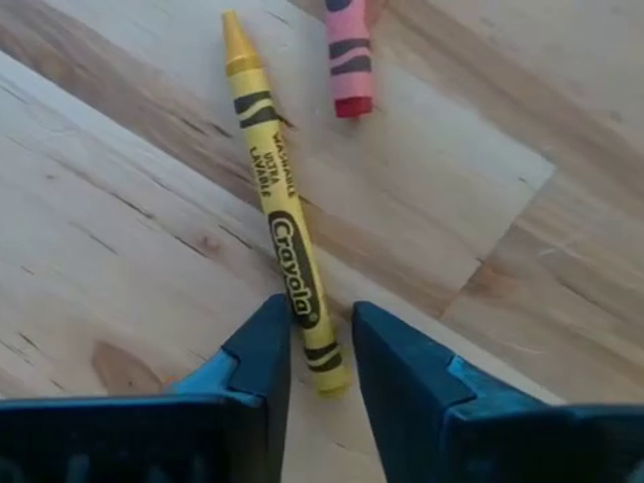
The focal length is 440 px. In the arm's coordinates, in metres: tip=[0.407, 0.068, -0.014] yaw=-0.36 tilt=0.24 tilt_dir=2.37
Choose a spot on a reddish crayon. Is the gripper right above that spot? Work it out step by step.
Reddish crayon: at (348, 39)
Spot straight below the gripper: (334, 315)
Gap right in the image ≈ 0.002 m
Gap up in the image ≈ 0.063 m
Image right, in the arm's axes = (cos(yaw), sin(yaw)) = (cos(-0.36), sin(-0.36)) = (0.936, -0.352)
Image up, in the arm's axes = (-sin(yaw), cos(yaw)) = (0.352, 0.936)
Move = gap right × image right + gap up × image up = 0.002 × (0.936, -0.352) + 0.063 × (0.352, 0.936) = (0.024, 0.058) m
Target = tip + move = (0.407, 0.068) + (0.024, 0.058) = (0.431, 0.126) m
Length of the move = √(0.024² + 0.058²) = 0.063 m
Lined up (within 0.02 m)? 0.063 ≥ 0.02, so no
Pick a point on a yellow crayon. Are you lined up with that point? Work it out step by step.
Yellow crayon: at (247, 78)
Spot straight below the gripper: (334, 315)
Gap right in the image ≈ -0.018 m
Gap up in the image ≈ 0.056 m
Image right, in the arm's axes = (cos(yaw), sin(yaw)) = (cos(-0.36), sin(-0.36)) = (0.936, -0.352)
Image up, in the arm's axes = (-sin(yaw), cos(yaw)) = (0.352, 0.936)
Move = gap right × image right + gap up × image up = -0.018 × (0.936, -0.352) + 0.056 × (0.352, 0.936) = (0.003, 0.059) m
Target = tip + move = (0.407, 0.068) + (0.003, 0.059) = (0.410, 0.127) m
Length of the move = √(0.003² + 0.059²) = 0.059 m
Lined up (within 0.02 m)? 0.059 ≥ 0.02, so no
